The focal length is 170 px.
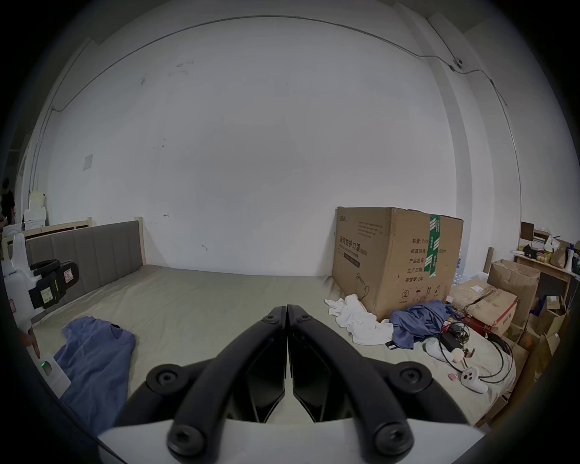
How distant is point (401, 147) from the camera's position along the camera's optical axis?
1.112 metres

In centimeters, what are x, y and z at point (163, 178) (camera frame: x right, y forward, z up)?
(-95.0, 102.4, 40.7)

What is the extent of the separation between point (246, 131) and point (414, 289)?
1.336 metres

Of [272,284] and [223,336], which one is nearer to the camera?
[223,336]

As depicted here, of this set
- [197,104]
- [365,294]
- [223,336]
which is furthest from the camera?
[197,104]

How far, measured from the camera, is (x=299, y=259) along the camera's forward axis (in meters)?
1.180

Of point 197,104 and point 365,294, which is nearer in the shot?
point 365,294

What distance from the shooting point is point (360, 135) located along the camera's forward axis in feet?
3.557

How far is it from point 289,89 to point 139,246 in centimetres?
166.9

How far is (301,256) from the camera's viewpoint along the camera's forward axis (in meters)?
1.178

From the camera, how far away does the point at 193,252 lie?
1116mm

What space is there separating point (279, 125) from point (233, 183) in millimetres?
519

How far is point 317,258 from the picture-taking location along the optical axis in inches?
46.79

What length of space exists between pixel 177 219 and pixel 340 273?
1188 millimetres

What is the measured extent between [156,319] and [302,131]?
4.423ft

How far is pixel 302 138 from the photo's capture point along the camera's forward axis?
3.500 ft

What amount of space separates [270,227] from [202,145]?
77.0 centimetres

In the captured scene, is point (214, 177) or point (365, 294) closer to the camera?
point (365, 294)

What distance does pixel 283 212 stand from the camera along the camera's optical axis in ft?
3.703

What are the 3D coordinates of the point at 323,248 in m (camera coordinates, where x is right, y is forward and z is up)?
(0.236, 1.183, -0.109)

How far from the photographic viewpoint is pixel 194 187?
1.058m

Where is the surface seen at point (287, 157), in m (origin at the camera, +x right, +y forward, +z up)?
(-0.019, 1.080, 0.499)

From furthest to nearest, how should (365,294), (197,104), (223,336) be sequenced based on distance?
(197,104)
(365,294)
(223,336)
